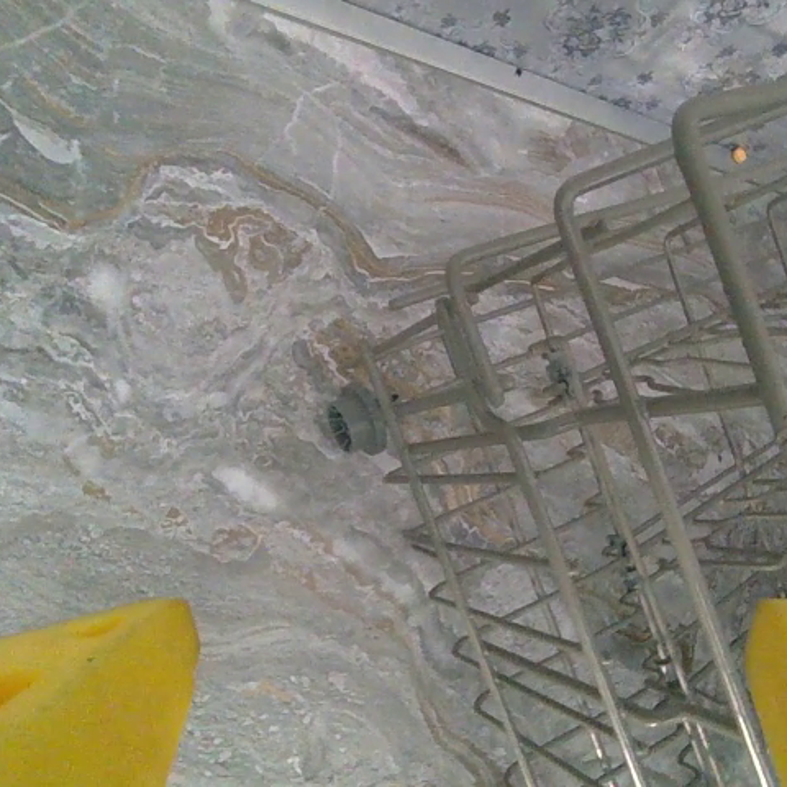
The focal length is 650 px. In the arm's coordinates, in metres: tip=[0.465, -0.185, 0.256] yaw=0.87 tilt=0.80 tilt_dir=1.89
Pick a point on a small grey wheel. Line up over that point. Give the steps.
Small grey wheel: at (353, 417)
Going straight down, the gripper lands at: (233, 564)
Offset right in the image ≈ 0.044 m
Offset up in the image ≈ 0.067 m
Image right, in the arm's axes = (cos(yaw), sin(yaw)) = (cos(0.87), sin(0.87)) = (0.645, 0.764)
Image up, in the arm's axes = (-sin(yaw), cos(yaw)) = (-0.764, 0.645)
Move = offset right × image right + offset up × image up = 0.044 × (0.645, 0.764) + 0.067 × (-0.764, 0.645) = (-0.023, 0.077) m
Goal = tip + move = (0.465, -0.185) + (-0.023, 0.077) = (0.442, -0.108) m
Distance to move = √((-0.023)² + 0.077²) = 0.080 m
Already lined up (within 0.02 m)? 0.080 ≥ 0.02, so no
